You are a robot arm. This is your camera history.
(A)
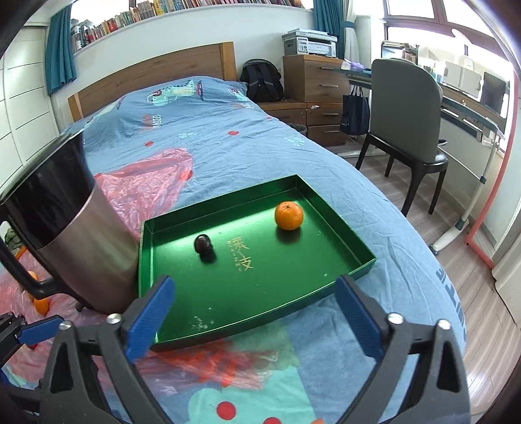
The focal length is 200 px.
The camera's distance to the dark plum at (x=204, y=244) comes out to two hundred seventy-nine millimetres.
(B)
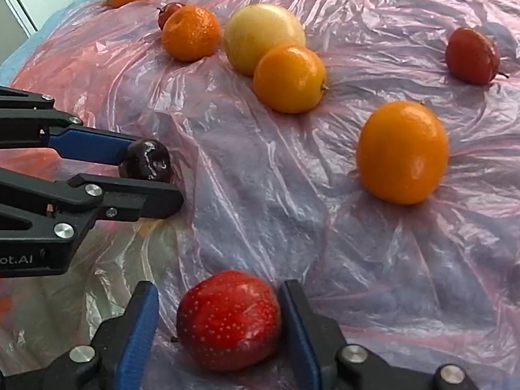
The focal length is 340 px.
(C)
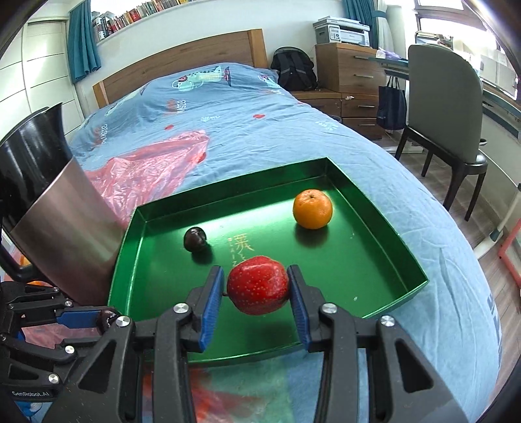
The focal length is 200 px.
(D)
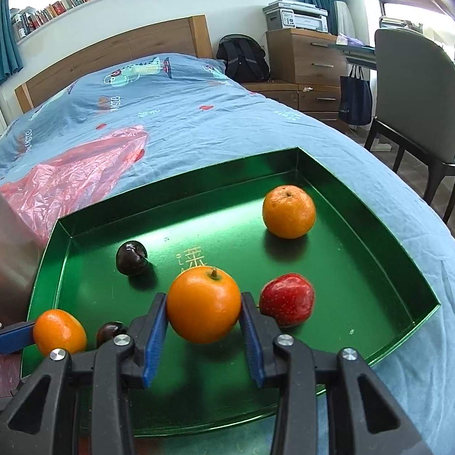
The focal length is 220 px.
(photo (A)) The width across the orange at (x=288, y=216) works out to forty-four millimetres.
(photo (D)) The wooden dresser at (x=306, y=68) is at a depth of one thousand seven millimetres.
